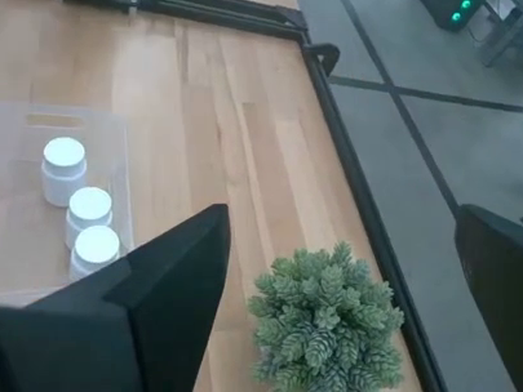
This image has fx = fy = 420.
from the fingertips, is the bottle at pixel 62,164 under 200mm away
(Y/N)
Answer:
N
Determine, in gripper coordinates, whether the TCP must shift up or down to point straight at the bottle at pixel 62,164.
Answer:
down
